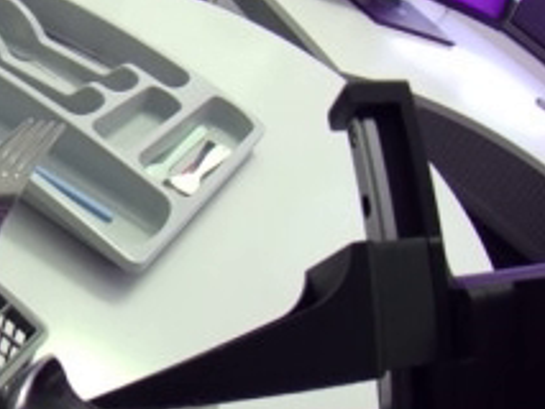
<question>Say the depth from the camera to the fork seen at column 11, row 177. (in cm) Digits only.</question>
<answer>22.0</answer>
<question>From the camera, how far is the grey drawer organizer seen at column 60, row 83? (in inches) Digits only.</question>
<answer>23.1</answer>
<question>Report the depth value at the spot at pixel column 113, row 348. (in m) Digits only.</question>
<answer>0.388</answer>
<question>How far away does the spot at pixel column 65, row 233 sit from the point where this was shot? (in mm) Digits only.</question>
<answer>443</answer>
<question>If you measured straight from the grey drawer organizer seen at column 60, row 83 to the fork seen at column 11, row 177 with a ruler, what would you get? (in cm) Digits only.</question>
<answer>40.4</answer>
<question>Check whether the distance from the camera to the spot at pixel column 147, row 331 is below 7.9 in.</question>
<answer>no</answer>
